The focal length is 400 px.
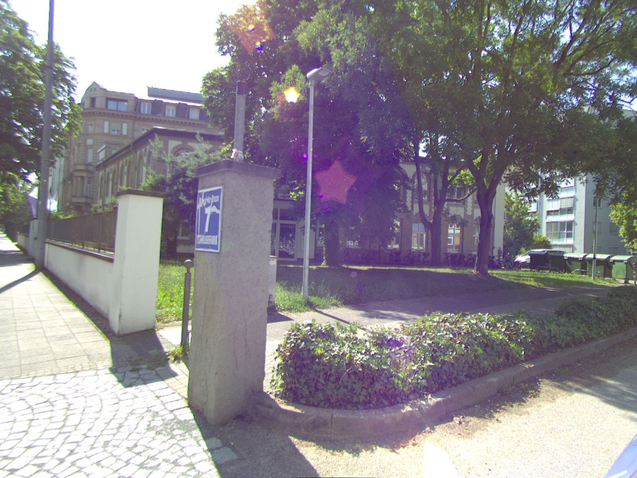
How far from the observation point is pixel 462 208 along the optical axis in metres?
29.5

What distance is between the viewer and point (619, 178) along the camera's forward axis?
10452 millimetres

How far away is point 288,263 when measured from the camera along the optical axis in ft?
69.9

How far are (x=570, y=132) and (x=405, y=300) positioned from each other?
15.7 ft

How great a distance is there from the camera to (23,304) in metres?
7.75

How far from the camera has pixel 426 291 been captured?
1041 cm

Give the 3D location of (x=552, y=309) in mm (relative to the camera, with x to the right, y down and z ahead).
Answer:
(5175, 1496, 8543)

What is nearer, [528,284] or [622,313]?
[622,313]

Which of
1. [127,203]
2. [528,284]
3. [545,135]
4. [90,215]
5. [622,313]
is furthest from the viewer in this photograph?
[528,284]

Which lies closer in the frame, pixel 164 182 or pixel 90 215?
pixel 90 215

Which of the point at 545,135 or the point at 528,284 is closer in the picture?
the point at 545,135

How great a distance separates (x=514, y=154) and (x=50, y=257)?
15505mm

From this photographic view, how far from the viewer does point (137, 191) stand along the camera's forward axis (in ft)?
18.0

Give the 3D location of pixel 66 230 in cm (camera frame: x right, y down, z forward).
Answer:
(-733, -25, 1189)

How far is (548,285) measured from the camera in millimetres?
14065

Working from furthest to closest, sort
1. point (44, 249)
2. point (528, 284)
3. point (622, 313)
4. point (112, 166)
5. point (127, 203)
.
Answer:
point (112, 166), point (44, 249), point (528, 284), point (622, 313), point (127, 203)

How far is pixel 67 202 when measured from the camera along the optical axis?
5620 cm

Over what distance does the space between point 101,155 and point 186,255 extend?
22.2 meters

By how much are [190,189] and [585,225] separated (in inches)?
1951

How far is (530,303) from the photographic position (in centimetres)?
932

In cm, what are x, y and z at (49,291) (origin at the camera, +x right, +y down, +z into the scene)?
(-614, 116, 937)

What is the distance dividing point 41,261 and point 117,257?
11127mm

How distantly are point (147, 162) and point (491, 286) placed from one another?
23.9 meters
